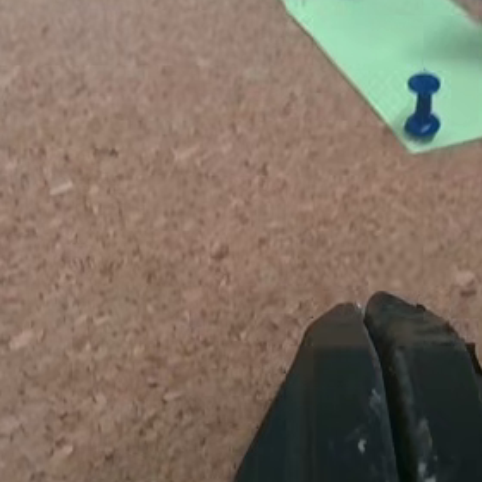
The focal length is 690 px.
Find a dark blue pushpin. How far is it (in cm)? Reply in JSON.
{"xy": [422, 124], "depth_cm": 14.8}
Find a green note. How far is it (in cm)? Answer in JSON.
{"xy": [391, 31], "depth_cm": 18.3}
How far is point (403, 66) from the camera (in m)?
0.172
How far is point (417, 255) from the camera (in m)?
0.125
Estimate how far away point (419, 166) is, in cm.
14.4
